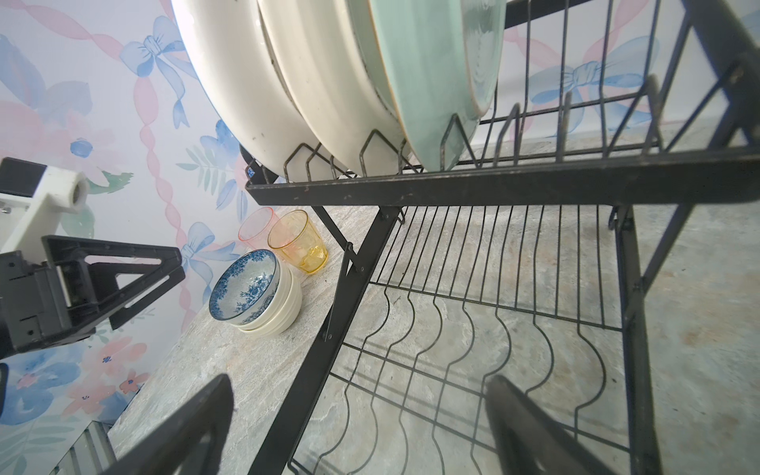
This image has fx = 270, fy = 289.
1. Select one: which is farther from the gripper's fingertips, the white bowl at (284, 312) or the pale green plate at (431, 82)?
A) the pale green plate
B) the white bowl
B) the white bowl
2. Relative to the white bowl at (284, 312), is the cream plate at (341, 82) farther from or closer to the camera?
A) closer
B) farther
A) closer
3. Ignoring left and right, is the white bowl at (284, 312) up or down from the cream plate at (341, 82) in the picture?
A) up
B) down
B) down
